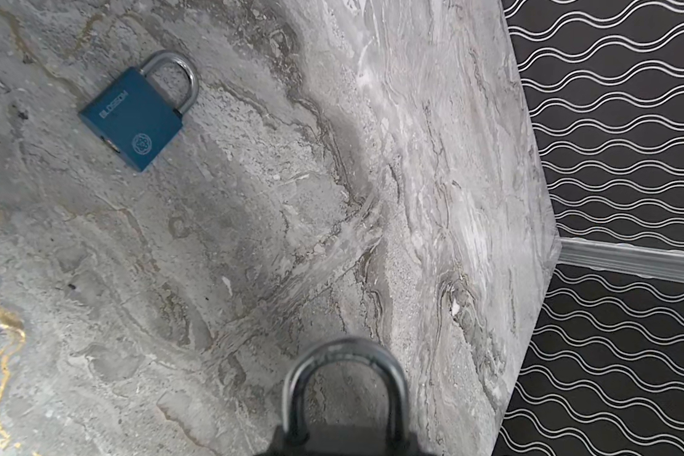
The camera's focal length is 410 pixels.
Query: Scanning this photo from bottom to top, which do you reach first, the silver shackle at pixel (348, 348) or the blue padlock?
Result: The silver shackle.
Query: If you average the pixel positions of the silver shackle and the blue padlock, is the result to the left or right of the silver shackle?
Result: Left.
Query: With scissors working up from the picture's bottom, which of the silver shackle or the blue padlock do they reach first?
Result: The silver shackle.
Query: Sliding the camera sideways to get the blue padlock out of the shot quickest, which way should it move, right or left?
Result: Right.
